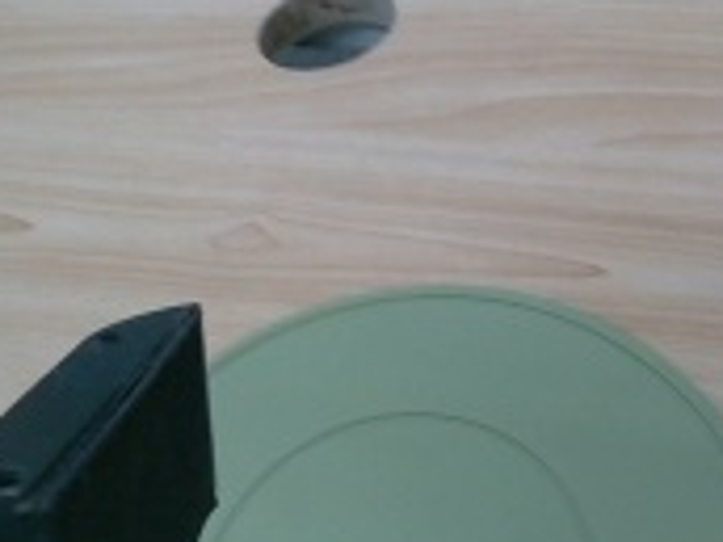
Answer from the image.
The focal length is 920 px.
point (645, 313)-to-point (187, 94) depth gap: 9.9 centimetres
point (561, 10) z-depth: 30.1 centimetres
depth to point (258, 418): 22.1 centimetres
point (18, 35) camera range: 36.6 centimetres
